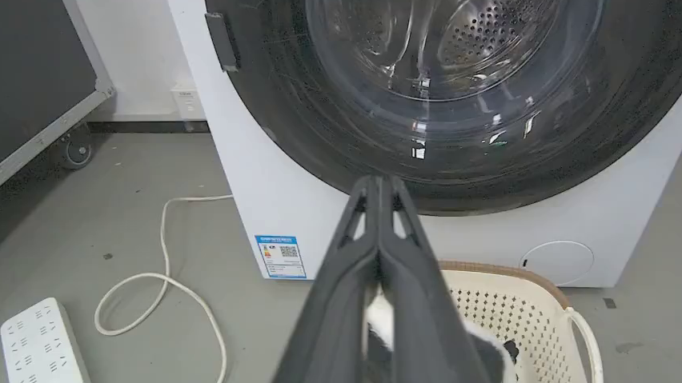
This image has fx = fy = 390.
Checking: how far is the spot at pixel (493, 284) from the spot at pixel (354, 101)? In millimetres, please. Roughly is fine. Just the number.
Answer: 324
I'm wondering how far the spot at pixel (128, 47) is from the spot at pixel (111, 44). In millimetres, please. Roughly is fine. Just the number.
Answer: 48
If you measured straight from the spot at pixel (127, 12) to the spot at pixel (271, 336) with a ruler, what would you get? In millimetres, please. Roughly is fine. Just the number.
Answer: 920
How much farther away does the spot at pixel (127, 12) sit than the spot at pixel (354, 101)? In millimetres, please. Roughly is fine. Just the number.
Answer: 570
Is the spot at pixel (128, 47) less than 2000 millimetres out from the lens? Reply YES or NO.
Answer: YES
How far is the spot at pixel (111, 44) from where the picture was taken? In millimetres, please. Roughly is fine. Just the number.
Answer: 1131
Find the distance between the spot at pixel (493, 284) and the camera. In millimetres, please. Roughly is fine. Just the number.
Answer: 547
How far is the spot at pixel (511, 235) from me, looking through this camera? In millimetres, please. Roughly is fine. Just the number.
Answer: 570
